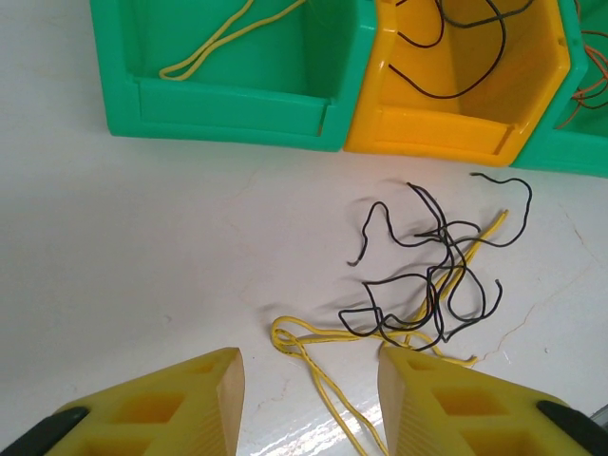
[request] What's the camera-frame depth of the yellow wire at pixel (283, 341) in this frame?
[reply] 205 mm
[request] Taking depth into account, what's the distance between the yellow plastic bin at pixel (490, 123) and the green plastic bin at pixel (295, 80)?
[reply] 124 mm
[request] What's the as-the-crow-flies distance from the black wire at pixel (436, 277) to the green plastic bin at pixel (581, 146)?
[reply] 135 mm
